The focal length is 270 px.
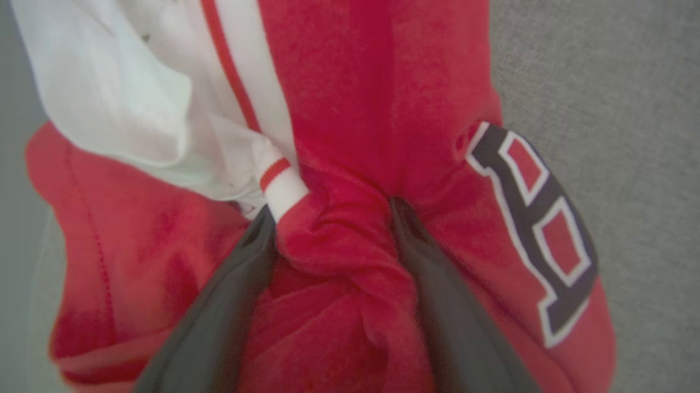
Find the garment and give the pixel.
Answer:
(350, 98)

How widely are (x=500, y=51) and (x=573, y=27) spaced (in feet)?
0.089

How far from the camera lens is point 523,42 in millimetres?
92

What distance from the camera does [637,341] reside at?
0.312 feet

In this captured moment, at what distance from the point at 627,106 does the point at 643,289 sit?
68 mm

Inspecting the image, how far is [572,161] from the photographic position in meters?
0.093

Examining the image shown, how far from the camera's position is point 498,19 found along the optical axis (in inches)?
3.64

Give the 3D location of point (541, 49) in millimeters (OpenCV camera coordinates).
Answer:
(68, -49, 92)

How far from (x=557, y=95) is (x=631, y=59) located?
1.18 inches

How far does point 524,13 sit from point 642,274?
0.105m

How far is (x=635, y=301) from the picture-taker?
0.094 meters

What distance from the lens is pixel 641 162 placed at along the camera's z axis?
90 millimetres

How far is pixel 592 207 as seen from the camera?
0.093 m

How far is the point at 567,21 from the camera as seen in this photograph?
0.296 feet

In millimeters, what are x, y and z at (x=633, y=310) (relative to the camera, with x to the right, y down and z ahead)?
(107, 46, 94)
